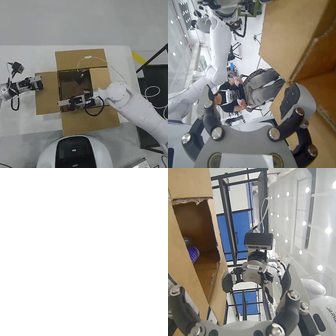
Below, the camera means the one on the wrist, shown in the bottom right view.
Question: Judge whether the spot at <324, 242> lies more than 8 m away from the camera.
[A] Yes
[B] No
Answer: B

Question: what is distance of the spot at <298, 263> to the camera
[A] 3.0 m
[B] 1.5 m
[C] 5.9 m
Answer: C

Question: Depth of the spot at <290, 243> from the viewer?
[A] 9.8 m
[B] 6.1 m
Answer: B

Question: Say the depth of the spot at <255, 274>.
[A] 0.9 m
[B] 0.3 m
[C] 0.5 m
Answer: B

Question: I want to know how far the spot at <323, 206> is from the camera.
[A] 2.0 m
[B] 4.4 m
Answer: B

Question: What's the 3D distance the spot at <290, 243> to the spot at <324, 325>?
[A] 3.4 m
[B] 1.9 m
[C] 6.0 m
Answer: C

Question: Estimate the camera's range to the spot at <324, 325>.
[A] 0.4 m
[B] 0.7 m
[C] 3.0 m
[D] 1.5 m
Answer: A

